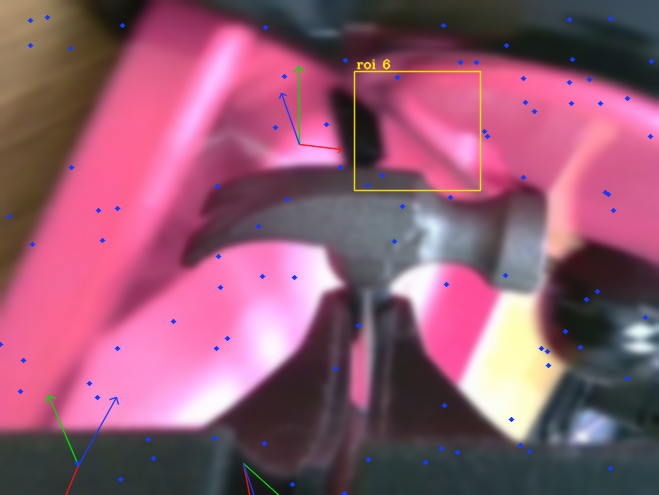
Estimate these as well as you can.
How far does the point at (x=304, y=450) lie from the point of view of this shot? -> About 0.070 m
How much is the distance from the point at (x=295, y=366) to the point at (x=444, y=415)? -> About 0.029 m
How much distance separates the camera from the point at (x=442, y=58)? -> About 0.078 m
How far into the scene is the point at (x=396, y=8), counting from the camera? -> About 0.077 m
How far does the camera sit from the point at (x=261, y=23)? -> About 0.090 m
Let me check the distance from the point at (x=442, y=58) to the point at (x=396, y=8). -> About 0.008 m
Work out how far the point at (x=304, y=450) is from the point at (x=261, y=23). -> About 0.054 m
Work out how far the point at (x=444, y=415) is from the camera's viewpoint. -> About 0.082 m
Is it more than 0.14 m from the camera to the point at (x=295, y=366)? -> No
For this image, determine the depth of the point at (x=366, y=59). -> About 0.089 m
